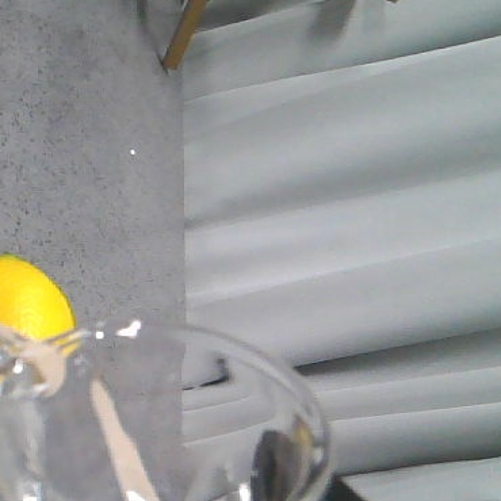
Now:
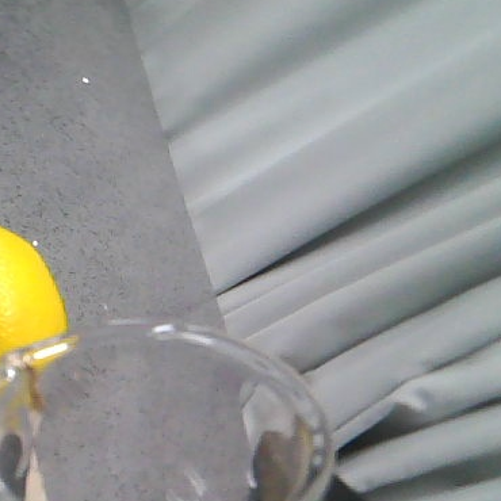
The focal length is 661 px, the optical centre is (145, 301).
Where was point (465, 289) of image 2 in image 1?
[424, 458]
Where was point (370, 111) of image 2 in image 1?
[380, 267]
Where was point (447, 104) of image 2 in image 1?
[452, 284]
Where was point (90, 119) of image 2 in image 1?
[126, 189]
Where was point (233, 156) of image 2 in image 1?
[242, 263]
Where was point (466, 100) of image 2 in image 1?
[469, 287]
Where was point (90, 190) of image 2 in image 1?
[109, 254]
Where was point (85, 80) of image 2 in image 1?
[132, 152]
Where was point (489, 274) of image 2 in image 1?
[450, 452]
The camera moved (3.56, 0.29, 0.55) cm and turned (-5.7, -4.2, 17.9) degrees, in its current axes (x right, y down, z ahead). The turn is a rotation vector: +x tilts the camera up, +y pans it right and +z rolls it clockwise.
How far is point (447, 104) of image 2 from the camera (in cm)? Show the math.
In image 1: (452, 284)
Lens distortion: small
With the camera's turn undone = (452, 284) rotated by (5.7, 4.2, -17.9) degrees = (486, 110)
Disparity in x = 486 - 447 = 39 px
Pixels from centre = 486 - 145 = 341 px
Depth = (focal length * move right - pixels from centre * move ahead) / disparity = (661 * 3.56 - 341 * 0.55) / 39 = (2353.16 - 187.55) / 39 = 2165.61 / 39 = 55.5 cm
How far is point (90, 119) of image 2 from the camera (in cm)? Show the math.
In image 1: (126, 189)
Lens distortion: small
With the camera's turn undone = (126, 189) rotated by (5.7, 4.2, -17.9) degrees = (129, 125)
Disparity in x = 129 - 90 = 39 px
Pixels from centre = 129 - 145 = -16 px
Depth = (focal length * move right - pixels from centre * move ahead) / disparity = (661 * 3.56 - (-16) * 0.55) / 39 = (2353.16 - (-8.8)) / 39 = 2361.96 / 39 = 60.6 cm
